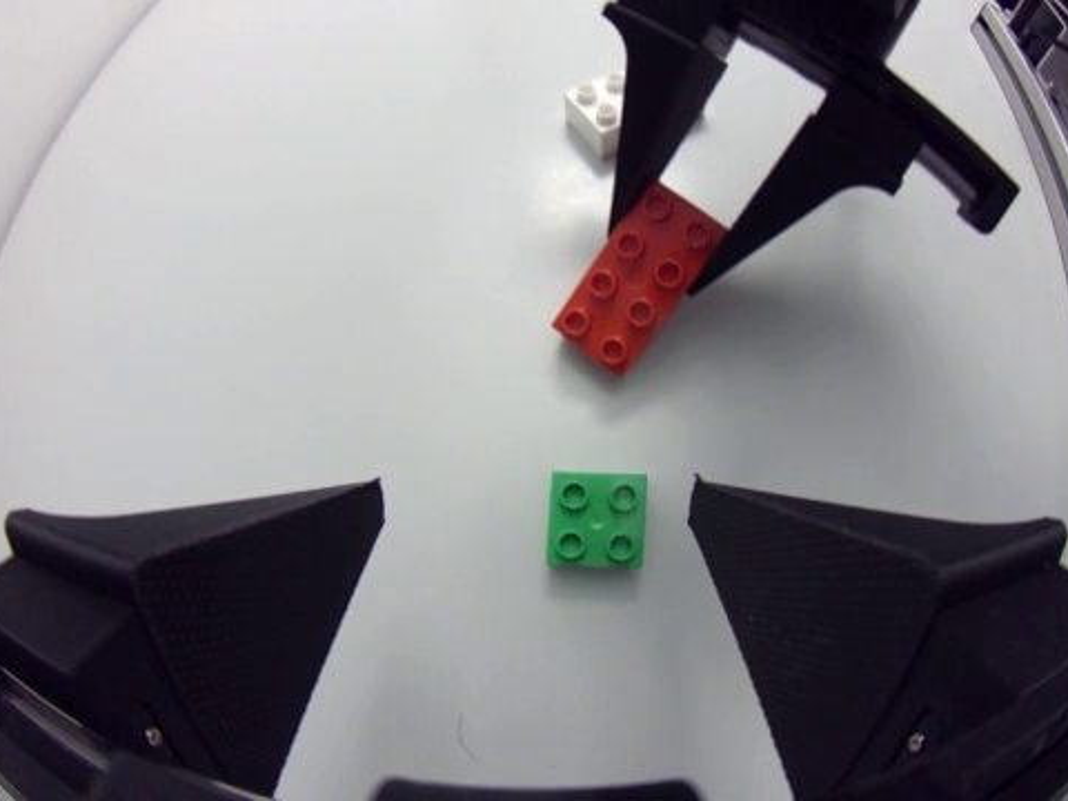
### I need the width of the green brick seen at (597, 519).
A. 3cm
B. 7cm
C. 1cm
A

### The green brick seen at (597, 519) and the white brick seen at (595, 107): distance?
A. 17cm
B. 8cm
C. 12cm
A

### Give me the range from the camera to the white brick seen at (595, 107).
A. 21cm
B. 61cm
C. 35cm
A

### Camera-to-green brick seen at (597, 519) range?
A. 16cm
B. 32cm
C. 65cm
A

